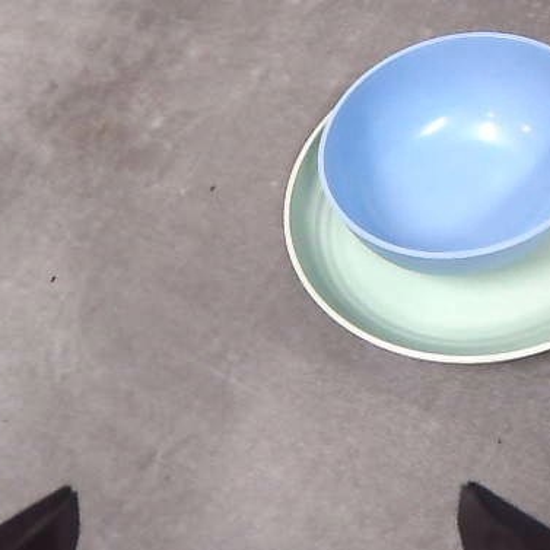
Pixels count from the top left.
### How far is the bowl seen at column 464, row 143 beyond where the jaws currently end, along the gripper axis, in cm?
30.8 centimeters from the fingertips.

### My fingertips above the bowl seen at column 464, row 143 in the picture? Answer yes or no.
No.

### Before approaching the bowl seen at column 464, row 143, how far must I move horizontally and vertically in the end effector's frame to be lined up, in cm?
Move 11.7 centimeters right and 4.3 centimeters up.

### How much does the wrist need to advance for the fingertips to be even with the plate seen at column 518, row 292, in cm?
22.8 centimeters in the pointing direction.

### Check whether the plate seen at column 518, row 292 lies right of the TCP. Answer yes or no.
Yes.

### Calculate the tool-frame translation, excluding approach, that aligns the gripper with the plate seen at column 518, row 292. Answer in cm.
It's 13.1 centimeters right and 2.6 centimeters down.

